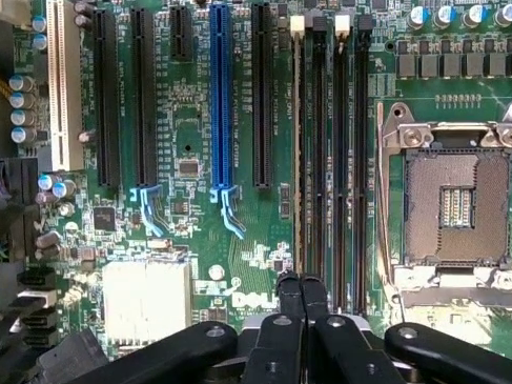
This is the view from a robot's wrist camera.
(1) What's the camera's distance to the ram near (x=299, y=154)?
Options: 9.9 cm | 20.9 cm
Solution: 20.9 cm
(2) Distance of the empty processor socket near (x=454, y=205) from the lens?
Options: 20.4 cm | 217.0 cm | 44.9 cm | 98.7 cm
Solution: 20.4 cm
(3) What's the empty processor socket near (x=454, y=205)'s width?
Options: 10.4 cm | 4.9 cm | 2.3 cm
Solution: 4.9 cm
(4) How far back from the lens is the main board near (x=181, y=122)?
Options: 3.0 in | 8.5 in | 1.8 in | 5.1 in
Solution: 8.5 in
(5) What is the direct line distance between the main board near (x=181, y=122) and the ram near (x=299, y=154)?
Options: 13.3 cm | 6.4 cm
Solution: 6.4 cm
